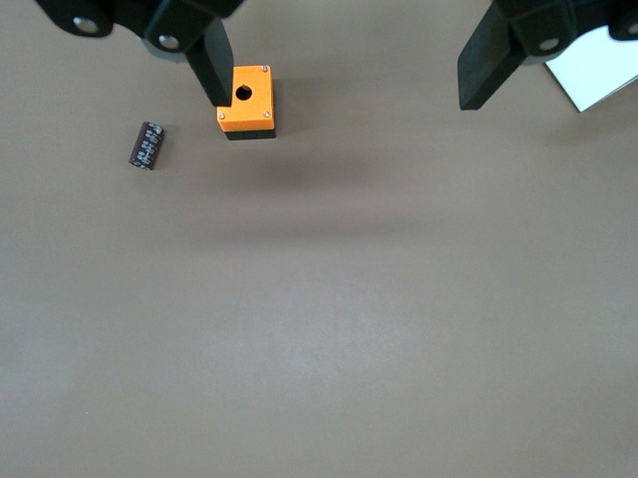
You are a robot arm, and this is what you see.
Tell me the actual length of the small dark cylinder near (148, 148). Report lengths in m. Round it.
roughly 0.07 meters
